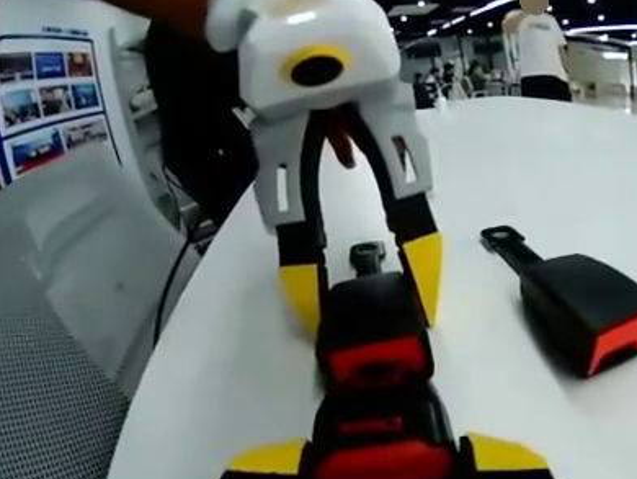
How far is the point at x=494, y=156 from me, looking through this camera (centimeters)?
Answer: Approx. 46.1 centimeters.
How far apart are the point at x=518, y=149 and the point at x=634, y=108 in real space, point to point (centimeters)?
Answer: Approx. 555.6 centimeters.
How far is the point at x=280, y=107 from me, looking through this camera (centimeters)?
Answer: Approx. 16.1 centimeters.
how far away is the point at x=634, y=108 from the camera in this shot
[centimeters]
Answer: Approx. 331.0 centimeters.
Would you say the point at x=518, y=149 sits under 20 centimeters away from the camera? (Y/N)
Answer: N.
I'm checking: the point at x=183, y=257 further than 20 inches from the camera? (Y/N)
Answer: N.
